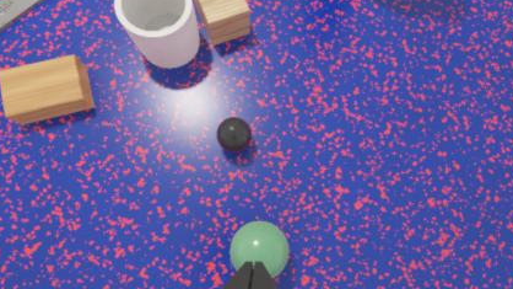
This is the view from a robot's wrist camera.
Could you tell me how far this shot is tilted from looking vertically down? Roughly 15°.
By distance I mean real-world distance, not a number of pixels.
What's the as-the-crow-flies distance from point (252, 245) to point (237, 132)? Roughly 8.4cm.
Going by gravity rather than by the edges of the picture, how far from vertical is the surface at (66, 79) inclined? Roughly 90°.
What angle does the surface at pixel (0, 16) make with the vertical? Roughly 90°.
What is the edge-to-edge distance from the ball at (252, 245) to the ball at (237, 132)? Roughly 5.7cm.
